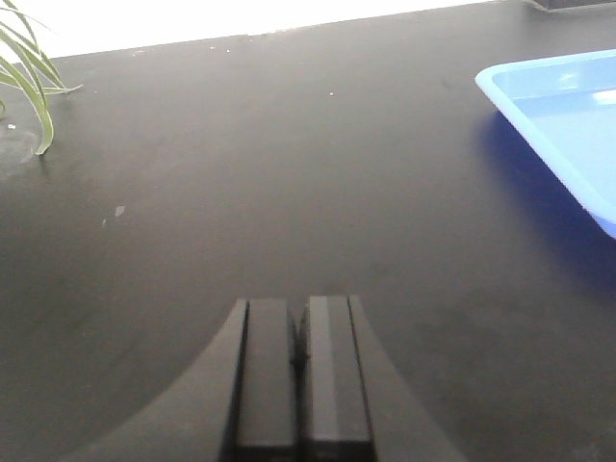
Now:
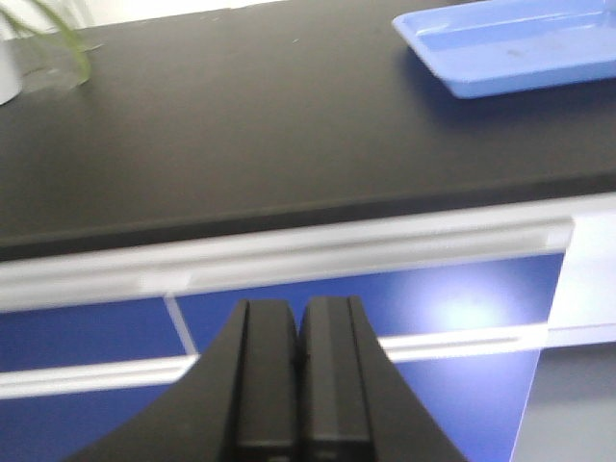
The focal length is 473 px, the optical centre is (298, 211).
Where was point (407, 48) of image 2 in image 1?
[496, 115]
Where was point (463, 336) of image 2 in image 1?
out of view
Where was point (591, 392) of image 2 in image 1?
out of view
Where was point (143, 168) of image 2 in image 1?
[89, 357]
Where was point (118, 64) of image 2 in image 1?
[96, 119]
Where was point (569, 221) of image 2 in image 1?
out of view
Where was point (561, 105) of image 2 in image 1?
out of view
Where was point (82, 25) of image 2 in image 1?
[64, 53]
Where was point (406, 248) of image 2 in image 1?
out of view
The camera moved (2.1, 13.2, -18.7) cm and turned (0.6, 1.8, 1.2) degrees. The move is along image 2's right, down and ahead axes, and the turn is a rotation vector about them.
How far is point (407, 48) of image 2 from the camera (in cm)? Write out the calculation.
Same point in image 1: (496, 115)
Lens distortion: small
Corrected for the turn = (496, 115) rotated by (-0.6, -1.8, -1.2) degrees = (476, 117)
Parallax in x = 476 − 407 = 69 px
Pixels from centre = 476 − 298 = 178 px
Depth = (focal length × move right − pixels from centre × move ahead) / parallax = (473 × 2.1 − 178 × (-18.7)) / 69 = (993.3 − (-3328.6)) / 69 = 4321.9 / 69 = 62.6 cm
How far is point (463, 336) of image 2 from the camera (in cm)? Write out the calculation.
Same point in image 1: out of view, so can't triangulate
Depth ≈ 51.4 cm
